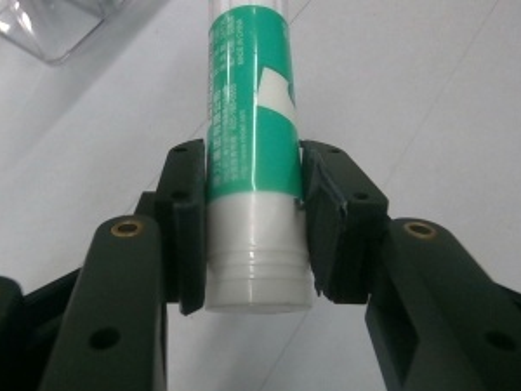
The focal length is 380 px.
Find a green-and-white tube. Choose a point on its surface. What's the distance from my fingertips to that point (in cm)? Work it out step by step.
Where the fingertips would meet: pixel (244, 192), depth ≈ 10.8 cm
Green-and-white tube: pixel (259, 282), depth ≈ 8.2 cm
Forward = object depth − fingertip depth = 8.2 − 10.8 = -2.6 cm
Right of the fingertips ≈ 0.2 cm
Down from the fingertips ≈ 2.1 cm
Straight-line distance = √(forward² + right² + down²) = √((-2.6)² + 0.2² + 2.1²) = 3.3 cm
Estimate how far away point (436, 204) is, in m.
0.18
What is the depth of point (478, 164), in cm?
18.3
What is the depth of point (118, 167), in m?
0.18
